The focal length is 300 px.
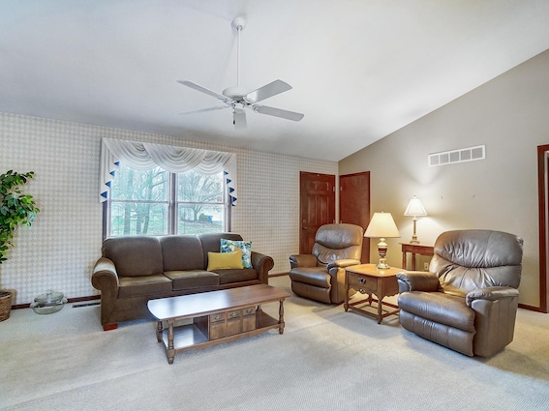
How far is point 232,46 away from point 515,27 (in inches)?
126

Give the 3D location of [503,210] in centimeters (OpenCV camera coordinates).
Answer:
(320, 7, 426)

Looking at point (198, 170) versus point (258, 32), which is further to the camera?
point (198, 170)

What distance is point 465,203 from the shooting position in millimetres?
4639

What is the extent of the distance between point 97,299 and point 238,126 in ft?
10.7

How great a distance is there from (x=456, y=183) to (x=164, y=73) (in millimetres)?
4461

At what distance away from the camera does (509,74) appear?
13.9 ft

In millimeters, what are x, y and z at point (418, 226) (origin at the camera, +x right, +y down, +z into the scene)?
(2469, 365, 5196)

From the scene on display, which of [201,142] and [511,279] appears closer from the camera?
[511,279]

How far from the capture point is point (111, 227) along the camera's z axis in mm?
4343

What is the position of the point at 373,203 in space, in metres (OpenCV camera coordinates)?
(1.96, -0.04, 6.00)

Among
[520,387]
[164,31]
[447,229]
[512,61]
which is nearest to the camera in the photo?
[520,387]

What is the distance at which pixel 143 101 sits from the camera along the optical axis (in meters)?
3.75

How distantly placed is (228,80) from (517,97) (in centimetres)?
391

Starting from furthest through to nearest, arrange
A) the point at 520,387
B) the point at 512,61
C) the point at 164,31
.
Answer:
the point at 512,61 → the point at 164,31 → the point at 520,387

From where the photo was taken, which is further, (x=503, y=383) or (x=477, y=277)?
(x=477, y=277)

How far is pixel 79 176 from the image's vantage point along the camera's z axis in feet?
13.5

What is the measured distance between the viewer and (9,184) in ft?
11.2

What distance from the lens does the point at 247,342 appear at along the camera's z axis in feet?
9.41

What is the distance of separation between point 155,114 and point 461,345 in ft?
14.2

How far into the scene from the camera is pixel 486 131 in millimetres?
4440

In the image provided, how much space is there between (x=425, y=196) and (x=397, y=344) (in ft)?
9.98

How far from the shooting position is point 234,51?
3113mm
